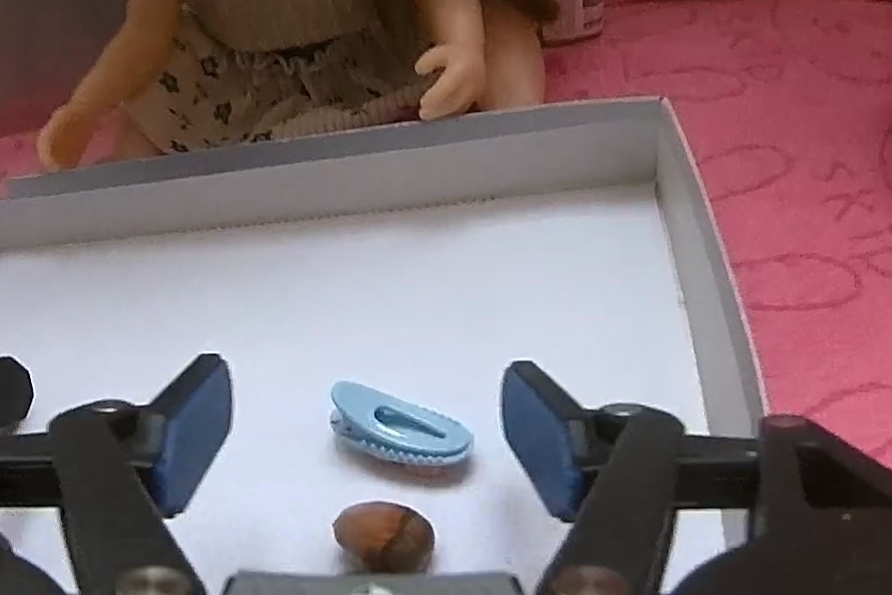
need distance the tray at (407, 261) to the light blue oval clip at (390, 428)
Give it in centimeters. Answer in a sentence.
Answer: The light blue oval clip at (390, 428) lies at a distance from the tray at (407, 261) of about 6.7 centimeters.
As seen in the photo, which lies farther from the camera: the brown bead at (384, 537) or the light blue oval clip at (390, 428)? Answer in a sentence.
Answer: Looking at the brown bead at (384, 537) and the light blue oval clip at (390, 428), the one further back is the light blue oval clip.
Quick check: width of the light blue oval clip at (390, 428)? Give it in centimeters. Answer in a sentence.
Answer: From the image, the width of the light blue oval clip at (390, 428) is estimated at 1.6 centimeters.
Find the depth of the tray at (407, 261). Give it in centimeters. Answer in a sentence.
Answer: Looking through the camera, the tray at (407, 261) is about 24.2 centimeters away.
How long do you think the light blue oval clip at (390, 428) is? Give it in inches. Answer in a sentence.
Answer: The maximum extent of the light blue oval clip at (390, 428) is roughly 1.4 inches.
